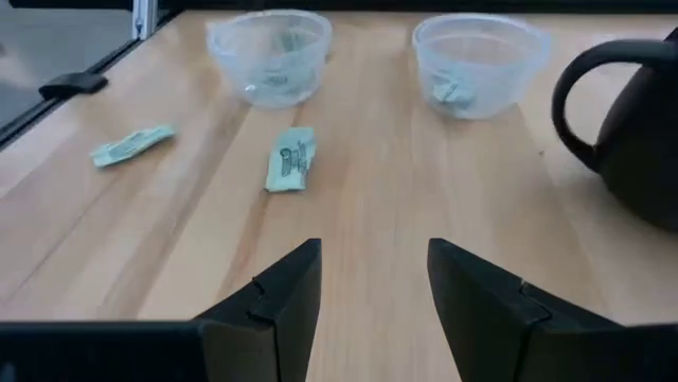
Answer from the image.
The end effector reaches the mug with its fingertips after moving 0.144 m right, 0.025 m up and 0.083 m forward.
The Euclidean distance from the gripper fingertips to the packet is 0.151 m.
